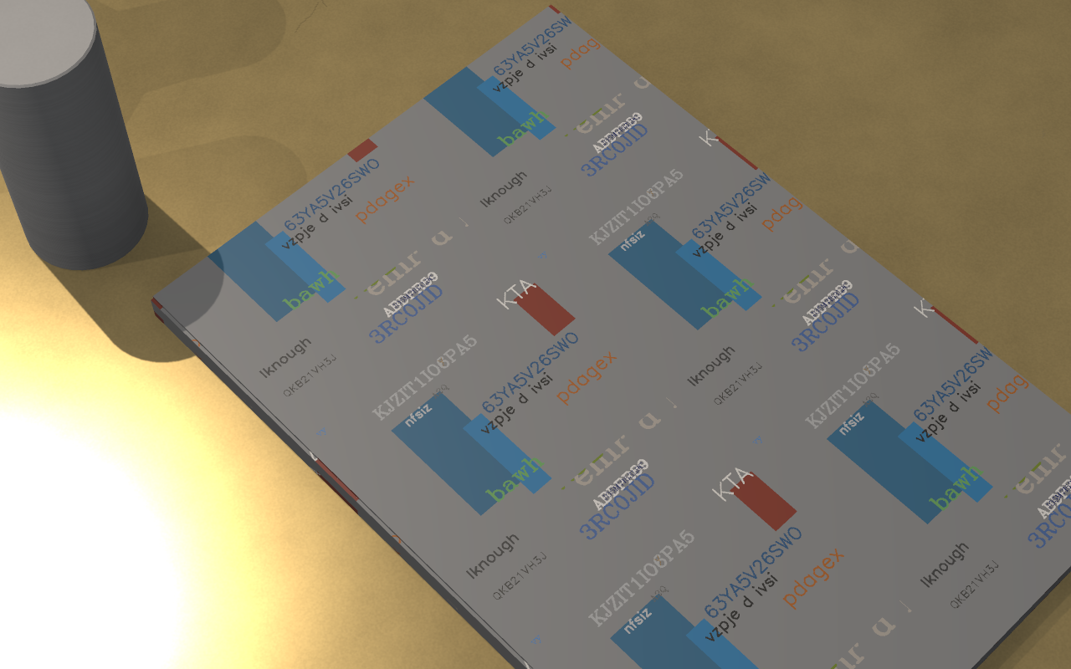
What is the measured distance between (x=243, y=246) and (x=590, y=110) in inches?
4.61

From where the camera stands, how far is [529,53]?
61.3 cm

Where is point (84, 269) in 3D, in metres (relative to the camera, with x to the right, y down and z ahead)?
(-0.136, -0.020, 0.577)

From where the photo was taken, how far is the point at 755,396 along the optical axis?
21.53 inches

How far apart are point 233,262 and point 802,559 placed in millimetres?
189

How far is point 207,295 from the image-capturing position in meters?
0.563

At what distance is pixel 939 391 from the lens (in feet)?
1.799

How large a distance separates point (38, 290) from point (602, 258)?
16.9 centimetres

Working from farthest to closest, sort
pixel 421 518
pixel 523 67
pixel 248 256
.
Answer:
pixel 523 67
pixel 248 256
pixel 421 518

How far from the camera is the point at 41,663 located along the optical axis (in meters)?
0.512

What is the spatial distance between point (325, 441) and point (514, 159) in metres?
0.112

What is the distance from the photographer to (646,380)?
1.802ft

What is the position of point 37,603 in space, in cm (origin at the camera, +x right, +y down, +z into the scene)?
(-13.6, 7.3, 52.1)

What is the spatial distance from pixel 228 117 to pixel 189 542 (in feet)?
0.490

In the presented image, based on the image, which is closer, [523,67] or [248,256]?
[248,256]

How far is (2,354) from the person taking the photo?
1.845 feet

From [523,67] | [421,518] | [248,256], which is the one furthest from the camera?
[523,67]

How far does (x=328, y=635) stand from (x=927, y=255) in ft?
0.709

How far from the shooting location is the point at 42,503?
537mm

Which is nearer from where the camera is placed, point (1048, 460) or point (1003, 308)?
point (1048, 460)

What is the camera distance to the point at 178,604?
1.711 ft

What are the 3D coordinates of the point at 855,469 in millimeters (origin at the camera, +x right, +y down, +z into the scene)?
(90, 38, 535)
